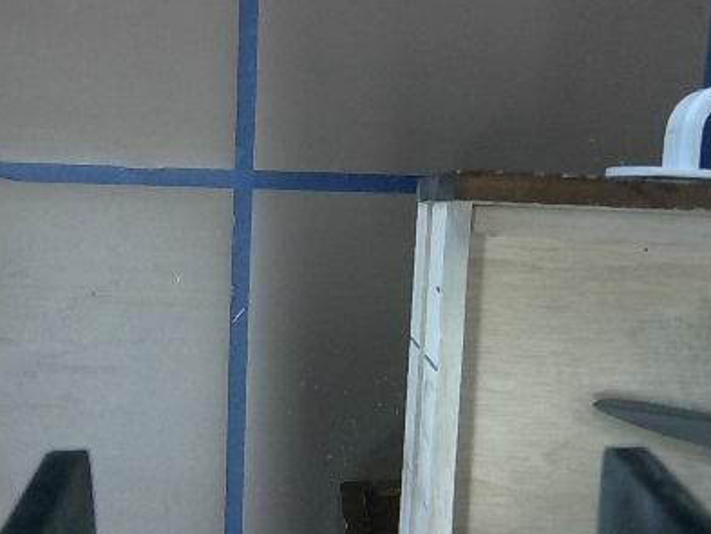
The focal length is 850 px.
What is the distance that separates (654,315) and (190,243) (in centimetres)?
22.9

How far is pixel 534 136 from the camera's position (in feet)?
1.47

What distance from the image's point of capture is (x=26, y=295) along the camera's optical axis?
440mm

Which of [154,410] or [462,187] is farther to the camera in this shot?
[154,410]

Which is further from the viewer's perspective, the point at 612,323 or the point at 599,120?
the point at 599,120

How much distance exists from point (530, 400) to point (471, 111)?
0.550 ft

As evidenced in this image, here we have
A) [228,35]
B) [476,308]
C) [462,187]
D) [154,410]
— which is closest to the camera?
[462,187]

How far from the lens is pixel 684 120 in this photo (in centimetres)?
29.5

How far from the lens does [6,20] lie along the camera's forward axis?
417mm

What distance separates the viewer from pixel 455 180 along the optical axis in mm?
265

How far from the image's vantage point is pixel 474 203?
10.85 inches

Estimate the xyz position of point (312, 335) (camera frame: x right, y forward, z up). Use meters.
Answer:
(-0.024, 0.455, -0.037)

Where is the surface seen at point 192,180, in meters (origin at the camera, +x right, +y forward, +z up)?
(-0.085, 0.437, 0.045)

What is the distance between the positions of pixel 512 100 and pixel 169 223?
190mm

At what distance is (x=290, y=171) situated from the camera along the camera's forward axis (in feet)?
1.44

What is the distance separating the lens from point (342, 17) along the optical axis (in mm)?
430

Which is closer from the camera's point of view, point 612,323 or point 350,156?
point 612,323

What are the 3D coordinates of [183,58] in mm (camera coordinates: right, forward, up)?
(-88, 427, 107)

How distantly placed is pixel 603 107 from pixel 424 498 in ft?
0.79

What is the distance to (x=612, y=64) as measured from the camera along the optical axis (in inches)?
17.49

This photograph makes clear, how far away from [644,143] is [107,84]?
280mm

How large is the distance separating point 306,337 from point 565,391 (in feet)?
0.52

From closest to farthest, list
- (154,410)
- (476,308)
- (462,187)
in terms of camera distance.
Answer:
(462,187) < (476,308) < (154,410)
